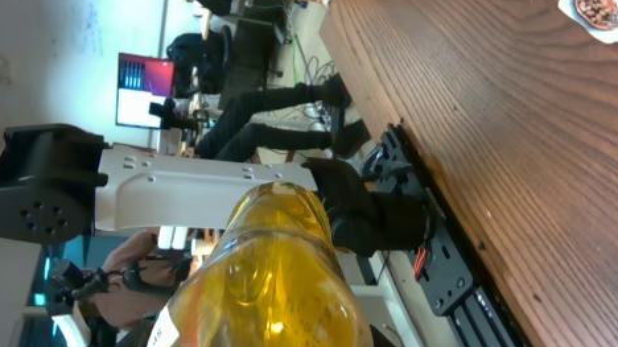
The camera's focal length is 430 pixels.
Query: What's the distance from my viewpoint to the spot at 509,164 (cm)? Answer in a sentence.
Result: Seen from the camera, the spot at 509,164 lies at a depth of 43 cm.
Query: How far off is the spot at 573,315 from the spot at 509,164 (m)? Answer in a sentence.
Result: The distance of the spot at 509,164 from the spot at 573,315 is about 0.15 m.
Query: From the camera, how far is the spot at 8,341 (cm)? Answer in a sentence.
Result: Measured from the camera, the spot at 8,341 is 363 cm away.
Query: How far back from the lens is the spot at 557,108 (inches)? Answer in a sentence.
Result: The z-distance from the camera to the spot at 557,108 is 15 in.
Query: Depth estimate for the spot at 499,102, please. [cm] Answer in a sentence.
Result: The camera sees the spot at 499,102 at a depth of 45 cm.
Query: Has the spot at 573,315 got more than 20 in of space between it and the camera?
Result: No
